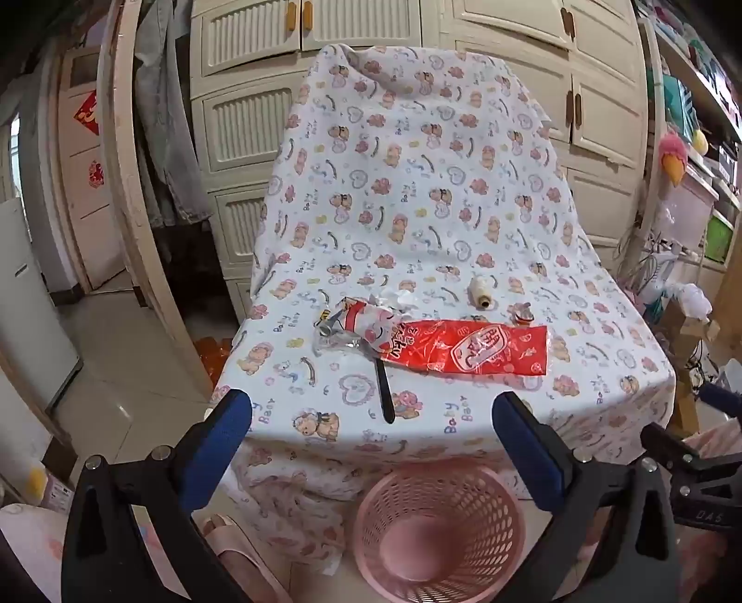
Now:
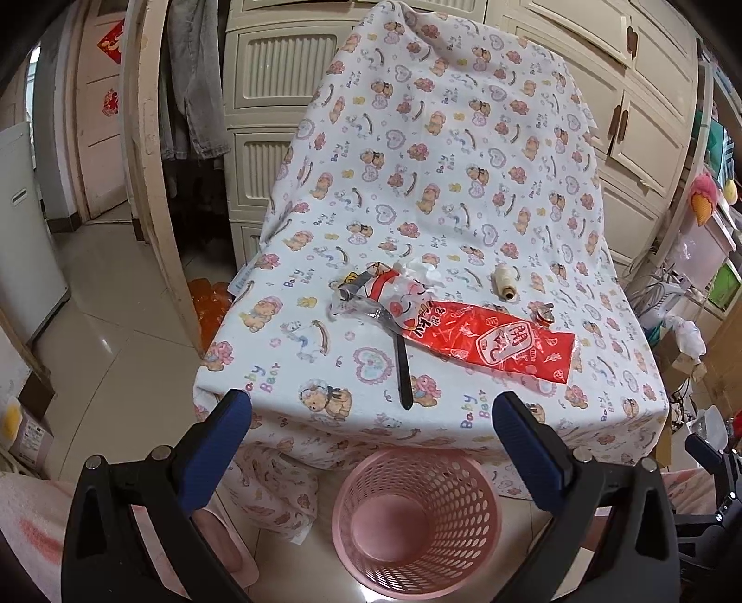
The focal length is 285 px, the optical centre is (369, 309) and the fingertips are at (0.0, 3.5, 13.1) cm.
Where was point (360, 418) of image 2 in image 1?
[348, 437]
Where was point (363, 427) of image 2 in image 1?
[354, 445]
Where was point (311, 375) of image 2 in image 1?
[302, 404]
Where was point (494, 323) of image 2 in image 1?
[465, 332]
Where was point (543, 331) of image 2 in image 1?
[515, 330]
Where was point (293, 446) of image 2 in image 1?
[307, 478]
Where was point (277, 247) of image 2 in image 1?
[264, 298]
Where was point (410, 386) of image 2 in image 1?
[391, 402]
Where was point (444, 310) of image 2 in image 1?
[417, 329]
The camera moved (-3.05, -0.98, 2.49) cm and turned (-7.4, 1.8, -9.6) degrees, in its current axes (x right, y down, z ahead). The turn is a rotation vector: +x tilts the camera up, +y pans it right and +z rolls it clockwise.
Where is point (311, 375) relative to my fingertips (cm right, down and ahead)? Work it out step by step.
In image 1: (302, 404)
Lens distortion: too large to triangulate
Depth by eye ~ 21.1 cm
Right of the camera ~ -4.4 cm
Down from the camera ~ 5.0 cm
From the fingertips = (right, down, depth) - fingertips = (-4.4, 5.0, 21.1) - (0.0, 3.5, 13.1) = (-4.4, 1.5, 8.0) cm
Would closing now pinch that exact spot? no
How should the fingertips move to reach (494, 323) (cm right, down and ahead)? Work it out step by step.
In image 1: (465, 332)
Lens distortion: too large to triangulate
Depth by eye ~ 23.6 cm
Right of the camera ~ 11.1 cm
Down from the camera ~ 1.2 cm
From the fingertips = (right, down, depth) - fingertips = (11.1, 1.2, 23.6) - (0.0, 3.5, 13.1) = (11.1, -2.3, 10.5) cm
Would closing now pinch that exact spot? no
